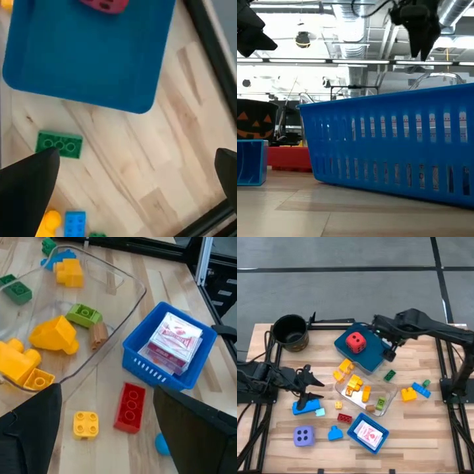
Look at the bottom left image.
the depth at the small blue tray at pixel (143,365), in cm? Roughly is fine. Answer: 33 centimeters
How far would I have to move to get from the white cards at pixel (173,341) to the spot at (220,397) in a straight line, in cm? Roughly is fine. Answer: 13 centimeters
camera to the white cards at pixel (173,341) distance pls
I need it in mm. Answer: 346 millimeters
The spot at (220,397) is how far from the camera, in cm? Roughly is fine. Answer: 38 centimeters
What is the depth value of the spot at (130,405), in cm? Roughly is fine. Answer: 31 centimeters
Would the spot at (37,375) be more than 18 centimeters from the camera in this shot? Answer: Yes
